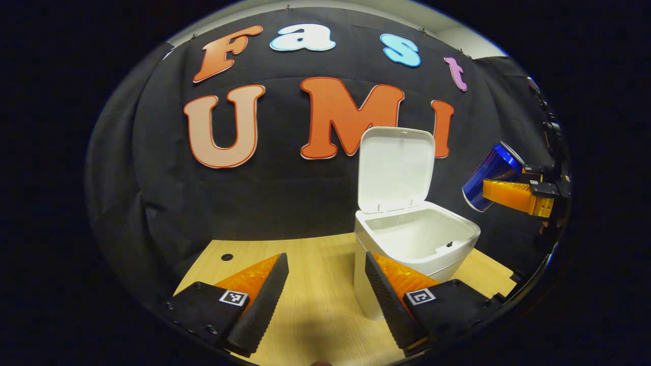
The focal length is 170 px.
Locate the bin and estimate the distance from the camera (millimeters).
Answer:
(414, 239), 377 millimeters

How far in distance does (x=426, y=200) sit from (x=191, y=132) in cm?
100.5

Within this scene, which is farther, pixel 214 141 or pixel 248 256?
pixel 248 256

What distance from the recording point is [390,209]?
344mm

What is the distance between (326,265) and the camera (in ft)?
1.682

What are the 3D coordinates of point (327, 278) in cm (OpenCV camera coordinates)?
(0.7, 33.6, 44.8)

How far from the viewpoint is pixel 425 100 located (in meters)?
0.465

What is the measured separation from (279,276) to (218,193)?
514 mm

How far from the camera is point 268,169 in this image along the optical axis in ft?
1.606

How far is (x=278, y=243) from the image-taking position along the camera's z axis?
635mm

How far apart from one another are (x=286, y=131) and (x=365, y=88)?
0.297 m

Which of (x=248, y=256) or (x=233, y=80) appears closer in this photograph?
(x=233, y=80)

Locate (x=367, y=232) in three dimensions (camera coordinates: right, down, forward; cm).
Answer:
(6.6, 8.2, 24.1)

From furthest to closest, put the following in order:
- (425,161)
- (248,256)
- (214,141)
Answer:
1. (248,256)
2. (214,141)
3. (425,161)

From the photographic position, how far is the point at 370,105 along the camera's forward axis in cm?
44.6

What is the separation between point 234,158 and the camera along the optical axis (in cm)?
44.8

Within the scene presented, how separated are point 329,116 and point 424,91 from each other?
426 mm

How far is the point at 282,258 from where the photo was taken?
0.134 meters
